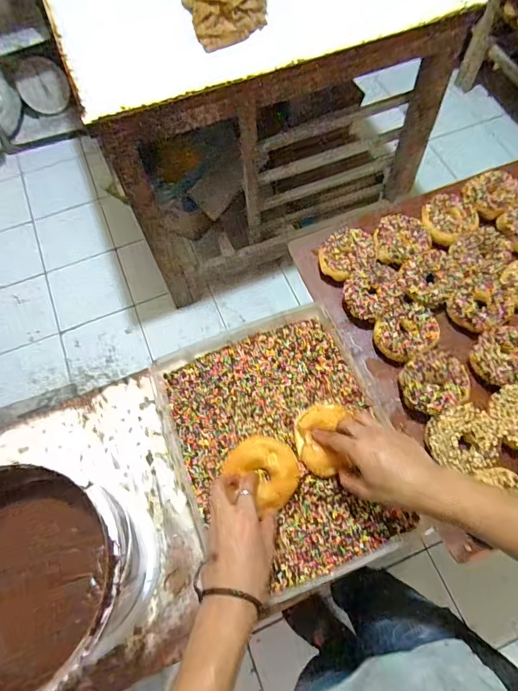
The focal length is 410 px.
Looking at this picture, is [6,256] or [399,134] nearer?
[399,134]

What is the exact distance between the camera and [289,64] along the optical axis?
100.4 centimetres

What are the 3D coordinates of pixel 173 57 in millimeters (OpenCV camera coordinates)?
(-207, -705, 1057)

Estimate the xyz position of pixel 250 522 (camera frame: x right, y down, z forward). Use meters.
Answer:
(-0.008, 0.190, 0.435)

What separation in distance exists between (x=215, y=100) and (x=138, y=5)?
40.3cm

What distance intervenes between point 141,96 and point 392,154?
94.3 cm

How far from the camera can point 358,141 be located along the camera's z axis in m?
1.506

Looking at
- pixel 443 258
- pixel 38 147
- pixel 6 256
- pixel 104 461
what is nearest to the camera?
pixel 104 461

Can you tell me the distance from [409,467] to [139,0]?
54.19 inches

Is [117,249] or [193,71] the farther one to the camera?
[117,249]

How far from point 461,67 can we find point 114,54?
2031 mm

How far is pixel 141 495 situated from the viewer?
590 millimetres

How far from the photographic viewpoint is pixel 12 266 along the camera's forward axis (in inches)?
75.57

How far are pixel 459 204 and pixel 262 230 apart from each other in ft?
3.062

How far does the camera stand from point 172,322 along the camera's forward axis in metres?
1.673

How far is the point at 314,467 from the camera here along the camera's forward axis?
0.528 meters

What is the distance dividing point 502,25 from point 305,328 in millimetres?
2239

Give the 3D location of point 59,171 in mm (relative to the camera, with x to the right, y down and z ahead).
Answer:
(-1033, -902, 2226)

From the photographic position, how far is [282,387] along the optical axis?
1.974 ft

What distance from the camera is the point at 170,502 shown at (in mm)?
586

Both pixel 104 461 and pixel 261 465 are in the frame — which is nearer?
pixel 261 465

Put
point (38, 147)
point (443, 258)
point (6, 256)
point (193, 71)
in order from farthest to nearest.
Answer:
point (38, 147) → point (6, 256) → point (193, 71) → point (443, 258)

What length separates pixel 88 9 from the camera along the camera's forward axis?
1.150 meters
